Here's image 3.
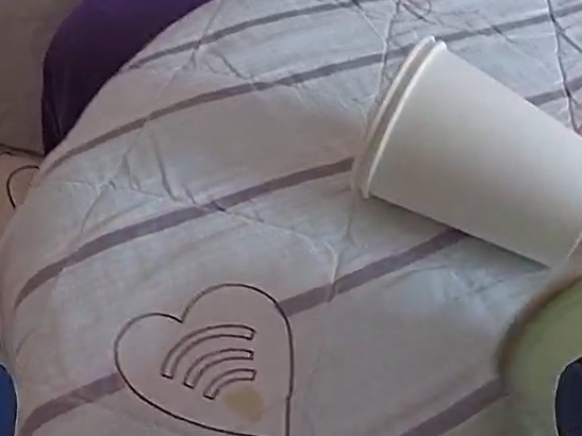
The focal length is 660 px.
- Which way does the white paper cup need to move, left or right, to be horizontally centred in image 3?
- left
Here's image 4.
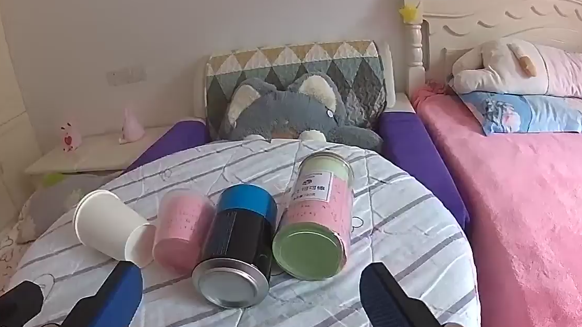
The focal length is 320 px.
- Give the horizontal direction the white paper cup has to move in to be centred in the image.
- right
